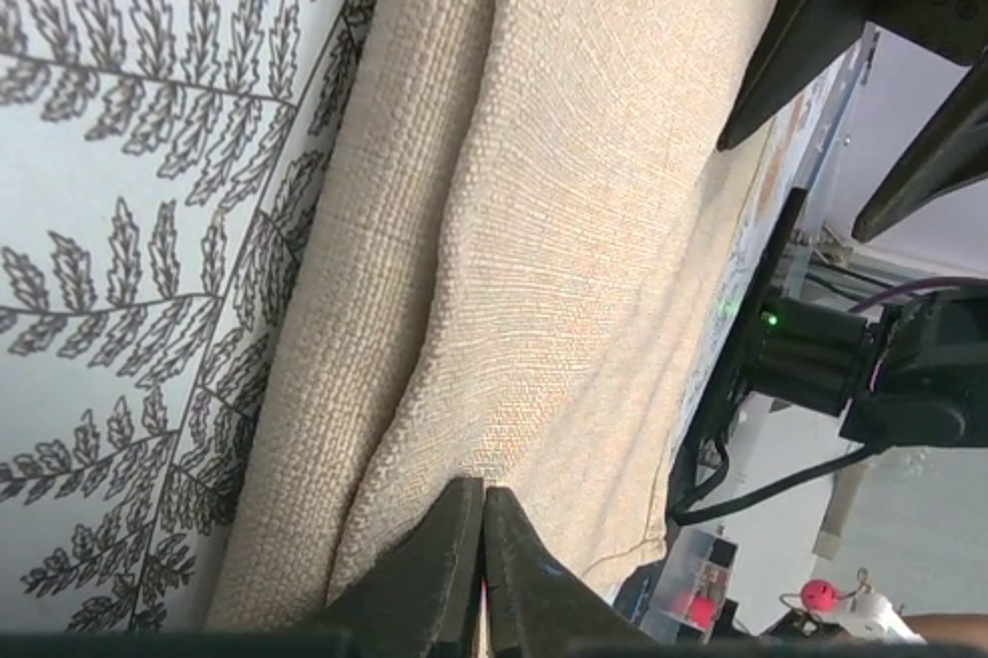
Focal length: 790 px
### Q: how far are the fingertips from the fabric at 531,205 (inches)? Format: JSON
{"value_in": 2.2}

